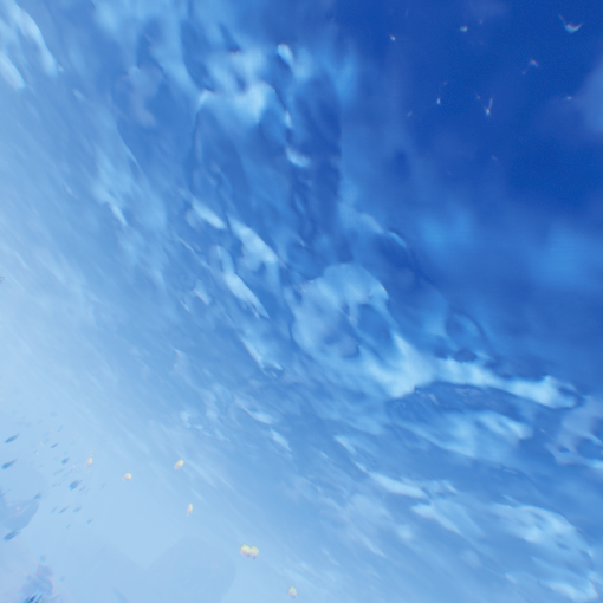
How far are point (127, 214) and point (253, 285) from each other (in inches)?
258

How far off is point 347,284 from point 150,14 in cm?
881

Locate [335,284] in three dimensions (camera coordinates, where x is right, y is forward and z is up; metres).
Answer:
(1.04, 11.54, 0.55)

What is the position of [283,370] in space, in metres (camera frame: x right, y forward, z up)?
(-0.75, 16.10, -2.89)

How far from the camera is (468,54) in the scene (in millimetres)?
6502

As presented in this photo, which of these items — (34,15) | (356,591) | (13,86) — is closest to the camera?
(34,15)

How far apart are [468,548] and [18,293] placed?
36267 mm

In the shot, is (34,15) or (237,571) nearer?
(34,15)

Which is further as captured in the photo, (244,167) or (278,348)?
(278,348)

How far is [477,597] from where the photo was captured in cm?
1839

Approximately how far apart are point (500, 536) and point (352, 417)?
22.7 ft

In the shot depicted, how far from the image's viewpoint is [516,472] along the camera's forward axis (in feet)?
39.3

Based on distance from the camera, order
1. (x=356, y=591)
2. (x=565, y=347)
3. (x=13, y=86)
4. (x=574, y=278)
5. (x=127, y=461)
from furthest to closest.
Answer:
1. (x=127, y=461)
2. (x=356, y=591)
3. (x=13, y=86)
4. (x=565, y=347)
5. (x=574, y=278)

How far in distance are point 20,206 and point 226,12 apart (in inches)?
747

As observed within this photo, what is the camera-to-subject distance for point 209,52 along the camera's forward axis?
9.27 meters

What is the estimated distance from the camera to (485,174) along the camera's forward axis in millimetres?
7483

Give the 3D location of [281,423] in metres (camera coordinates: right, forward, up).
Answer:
(-0.94, 19.07, -6.05)

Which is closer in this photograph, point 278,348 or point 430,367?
point 430,367

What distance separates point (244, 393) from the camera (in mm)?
19413

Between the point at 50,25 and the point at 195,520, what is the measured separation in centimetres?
5031

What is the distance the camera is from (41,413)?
69453 millimetres

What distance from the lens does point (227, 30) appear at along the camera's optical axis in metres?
8.68

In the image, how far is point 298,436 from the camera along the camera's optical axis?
62.0 feet
